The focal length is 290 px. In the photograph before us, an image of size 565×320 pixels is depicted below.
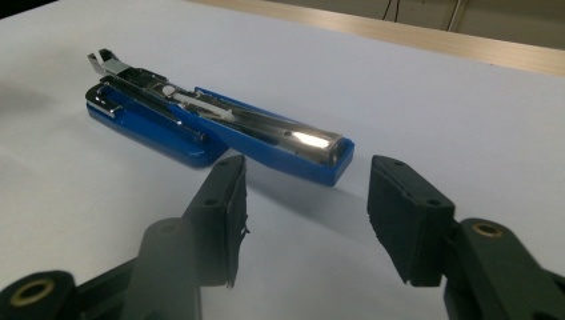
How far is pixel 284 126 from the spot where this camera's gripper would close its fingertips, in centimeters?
4.4

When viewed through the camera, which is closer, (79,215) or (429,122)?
(79,215)

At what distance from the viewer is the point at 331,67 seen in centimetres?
25.6

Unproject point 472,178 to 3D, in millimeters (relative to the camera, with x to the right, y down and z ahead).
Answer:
(108, 11, 164)

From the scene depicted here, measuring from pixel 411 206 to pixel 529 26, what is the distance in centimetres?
141.4

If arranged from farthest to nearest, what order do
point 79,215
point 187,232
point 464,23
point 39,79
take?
point 464,23, point 39,79, point 79,215, point 187,232

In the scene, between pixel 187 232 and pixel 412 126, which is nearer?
pixel 187 232

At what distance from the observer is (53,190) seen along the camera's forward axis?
18.0 centimetres

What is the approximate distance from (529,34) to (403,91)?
1258 millimetres

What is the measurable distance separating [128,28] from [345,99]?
0.295m

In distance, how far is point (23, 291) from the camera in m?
0.052

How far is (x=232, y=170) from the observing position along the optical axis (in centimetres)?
8.7

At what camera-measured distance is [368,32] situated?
349mm

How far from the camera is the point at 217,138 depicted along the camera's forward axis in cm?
16.8

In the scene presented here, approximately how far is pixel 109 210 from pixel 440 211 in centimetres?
16.8

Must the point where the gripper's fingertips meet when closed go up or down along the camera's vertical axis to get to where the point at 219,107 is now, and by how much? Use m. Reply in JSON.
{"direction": "up", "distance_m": 0.038}

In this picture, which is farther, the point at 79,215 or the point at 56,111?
the point at 56,111

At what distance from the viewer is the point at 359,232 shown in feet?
0.475

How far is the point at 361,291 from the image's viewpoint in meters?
0.126

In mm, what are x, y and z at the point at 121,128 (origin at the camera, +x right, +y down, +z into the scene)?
(-114, -22, 206)

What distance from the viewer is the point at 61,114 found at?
0.237 metres

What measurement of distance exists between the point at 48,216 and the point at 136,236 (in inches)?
2.36

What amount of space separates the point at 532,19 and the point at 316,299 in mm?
1403

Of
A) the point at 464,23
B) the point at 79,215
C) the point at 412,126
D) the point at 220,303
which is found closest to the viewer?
the point at 220,303

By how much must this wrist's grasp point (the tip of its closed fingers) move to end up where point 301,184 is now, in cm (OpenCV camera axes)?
(0.3, 0.8, 5.6)

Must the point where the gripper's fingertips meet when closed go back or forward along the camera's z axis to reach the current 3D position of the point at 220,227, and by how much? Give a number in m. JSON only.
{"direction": "back", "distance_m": 0.041}

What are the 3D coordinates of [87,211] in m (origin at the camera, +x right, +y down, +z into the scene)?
(-0.113, 0.030, 0.166)
